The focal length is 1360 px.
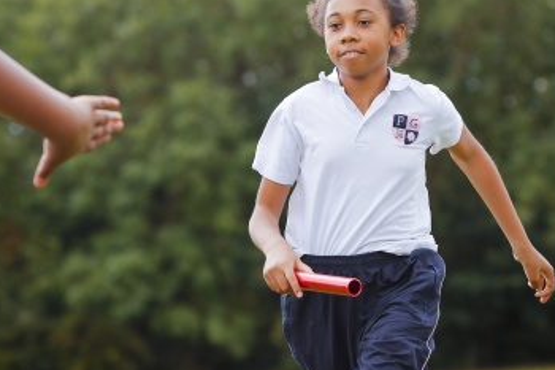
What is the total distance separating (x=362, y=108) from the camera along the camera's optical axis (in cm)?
587

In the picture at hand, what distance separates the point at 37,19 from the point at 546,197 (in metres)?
12.5

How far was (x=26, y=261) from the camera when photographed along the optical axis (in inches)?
1338

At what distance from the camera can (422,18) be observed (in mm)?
32605

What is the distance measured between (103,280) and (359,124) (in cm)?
2506

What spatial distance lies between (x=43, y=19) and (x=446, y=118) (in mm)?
26481

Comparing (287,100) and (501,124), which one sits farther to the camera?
(501,124)

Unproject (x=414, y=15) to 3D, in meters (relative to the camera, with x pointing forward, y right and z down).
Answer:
(6.20, 0.63, -0.77)

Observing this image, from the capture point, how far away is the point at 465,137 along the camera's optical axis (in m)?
6.14

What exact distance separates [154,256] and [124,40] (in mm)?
5090

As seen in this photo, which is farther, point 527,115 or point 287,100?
point 527,115

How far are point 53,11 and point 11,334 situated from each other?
24.8 feet

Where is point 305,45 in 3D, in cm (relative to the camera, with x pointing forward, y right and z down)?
(3255, 66, -334)

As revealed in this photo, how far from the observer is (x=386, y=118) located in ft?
19.1

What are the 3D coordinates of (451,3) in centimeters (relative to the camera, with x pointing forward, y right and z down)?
(3225, 412, -429)

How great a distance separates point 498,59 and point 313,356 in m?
28.3

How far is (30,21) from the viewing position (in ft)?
103

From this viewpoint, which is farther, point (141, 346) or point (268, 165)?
point (141, 346)

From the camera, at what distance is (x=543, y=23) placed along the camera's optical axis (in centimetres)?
3343

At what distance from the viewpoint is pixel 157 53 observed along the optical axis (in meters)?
32.4

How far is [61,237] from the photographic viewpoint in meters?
32.9
